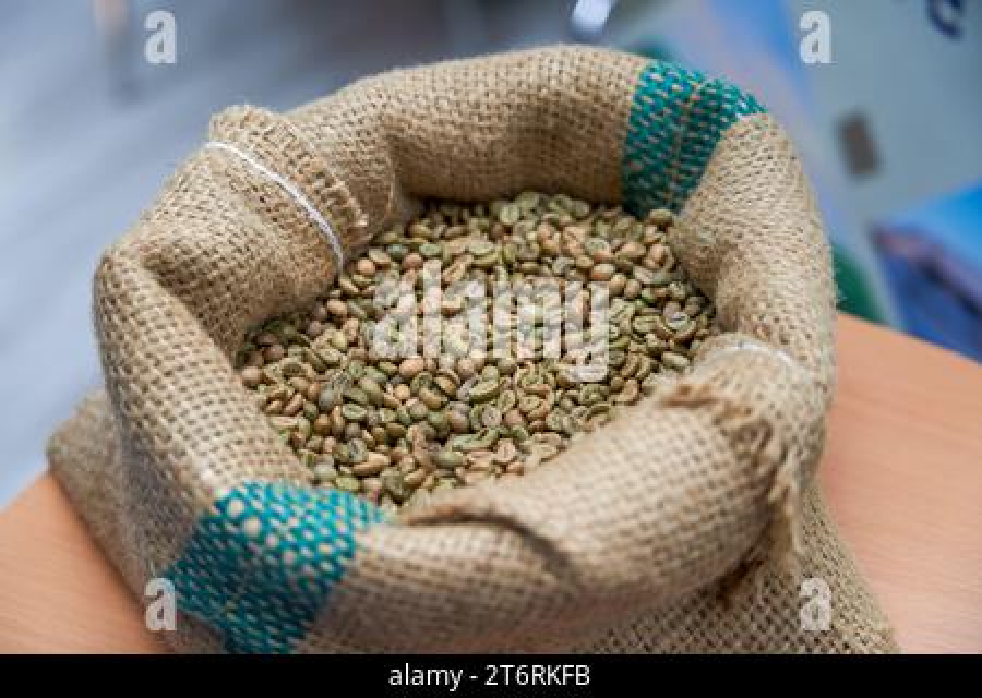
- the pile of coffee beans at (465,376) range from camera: 70.0 centimeters.
